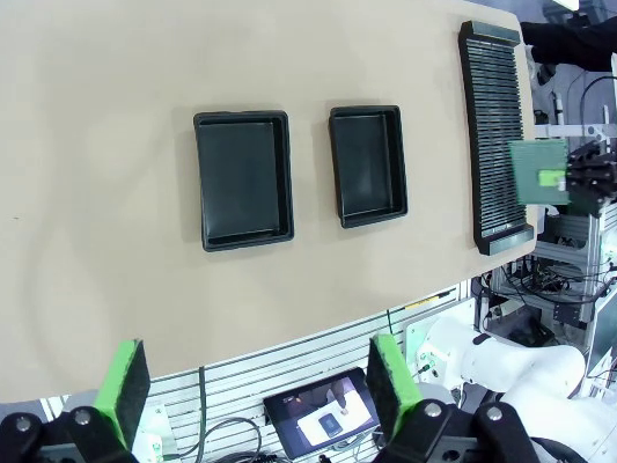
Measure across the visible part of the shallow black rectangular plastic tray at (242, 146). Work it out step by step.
Real size ~ 18.9 cm
Edges: (240, 113), (248, 245)
Size in pixels = sqrt((248 - 240)**2 + (245 - 113)**2) = 132 px
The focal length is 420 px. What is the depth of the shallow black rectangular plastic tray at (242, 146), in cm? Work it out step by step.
Distance from the camera = focal length * real size / size in pixels = 420 * 18.9 / 132 = 60.1 cm
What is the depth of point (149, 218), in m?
0.569
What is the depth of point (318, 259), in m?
0.674
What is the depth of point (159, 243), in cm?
57.7
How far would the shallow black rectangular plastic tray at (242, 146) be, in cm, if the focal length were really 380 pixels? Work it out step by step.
Distance from the camera = focal length * real size / size in pixels = 380 * 18.9 / 132 = 54.4 cm
